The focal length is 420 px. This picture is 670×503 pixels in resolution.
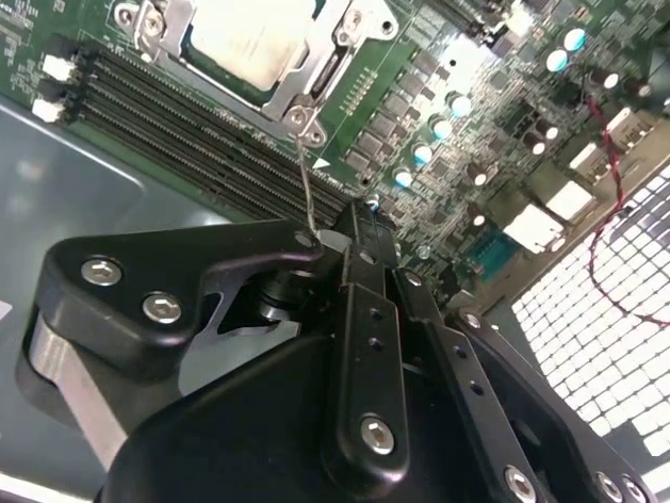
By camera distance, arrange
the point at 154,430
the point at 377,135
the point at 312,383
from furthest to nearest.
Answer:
the point at 377,135 → the point at 312,383 → the point at 154,430

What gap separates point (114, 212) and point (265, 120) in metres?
0.086

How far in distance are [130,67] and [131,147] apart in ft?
0.123

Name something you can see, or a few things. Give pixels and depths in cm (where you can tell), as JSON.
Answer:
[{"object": "thin wire locking lever", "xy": [305, 178]}, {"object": "cpu cover", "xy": [340, 50], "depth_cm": 17.6}]

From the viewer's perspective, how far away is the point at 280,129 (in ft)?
0.639

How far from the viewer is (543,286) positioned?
0.189 m

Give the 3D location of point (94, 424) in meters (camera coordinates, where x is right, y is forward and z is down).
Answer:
(-0.038, 0.065, 0.027)

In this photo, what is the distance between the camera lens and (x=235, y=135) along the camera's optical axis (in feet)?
0.653

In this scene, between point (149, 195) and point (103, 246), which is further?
point (149, 195)

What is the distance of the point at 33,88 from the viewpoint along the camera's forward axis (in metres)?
0.192

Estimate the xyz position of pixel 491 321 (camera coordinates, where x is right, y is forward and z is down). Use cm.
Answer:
(7.7, 20.6, 3.4)

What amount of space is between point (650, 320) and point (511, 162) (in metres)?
0.093

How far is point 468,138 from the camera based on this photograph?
197mm

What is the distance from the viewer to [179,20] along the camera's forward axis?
16.9 centimetres

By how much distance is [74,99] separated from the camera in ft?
0.600

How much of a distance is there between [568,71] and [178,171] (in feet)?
0.604

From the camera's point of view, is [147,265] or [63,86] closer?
[147,265]

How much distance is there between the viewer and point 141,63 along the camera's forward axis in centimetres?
18.4
